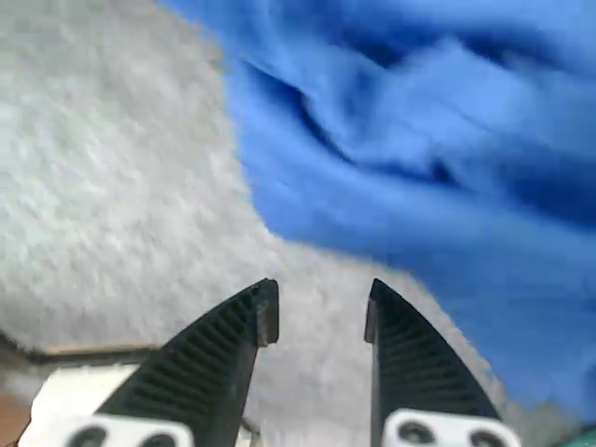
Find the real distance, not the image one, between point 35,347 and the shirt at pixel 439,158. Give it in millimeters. Around 187 millimetres
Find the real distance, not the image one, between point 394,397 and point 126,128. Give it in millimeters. Around 107 millimetres
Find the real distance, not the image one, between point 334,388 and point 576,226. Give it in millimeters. Around 116 millimetres
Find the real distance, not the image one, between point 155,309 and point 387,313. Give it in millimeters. Around 102 millimetres
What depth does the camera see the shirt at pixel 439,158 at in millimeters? Around 129 millimetres
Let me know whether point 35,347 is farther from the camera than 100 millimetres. Yes
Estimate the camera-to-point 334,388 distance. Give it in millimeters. Around 190 millimetres
